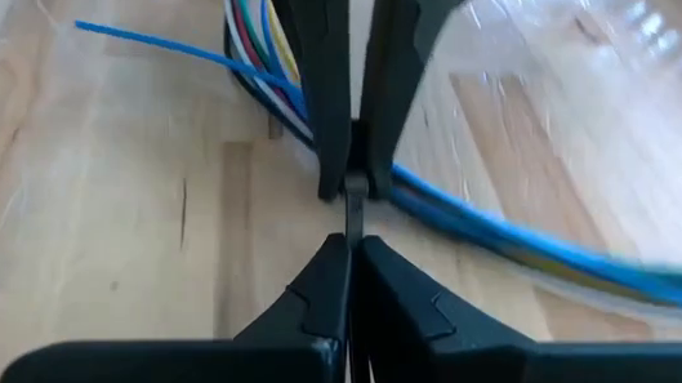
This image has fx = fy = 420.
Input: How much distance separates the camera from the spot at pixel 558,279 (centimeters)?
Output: 13
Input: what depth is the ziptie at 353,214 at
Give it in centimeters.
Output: 12
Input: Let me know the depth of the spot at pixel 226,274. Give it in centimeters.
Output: 11
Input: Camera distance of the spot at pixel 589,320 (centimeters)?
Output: 12
